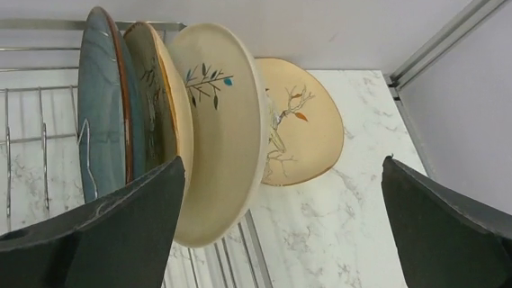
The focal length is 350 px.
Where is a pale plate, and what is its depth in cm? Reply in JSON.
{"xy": [217, 67], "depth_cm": 31.5}
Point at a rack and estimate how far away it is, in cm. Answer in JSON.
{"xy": [217, 285], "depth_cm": 38.2}
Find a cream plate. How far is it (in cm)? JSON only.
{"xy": [168, 130], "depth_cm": 23.6}
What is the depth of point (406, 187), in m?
0.12
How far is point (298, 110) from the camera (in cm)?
53.3
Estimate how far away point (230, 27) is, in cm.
45.0
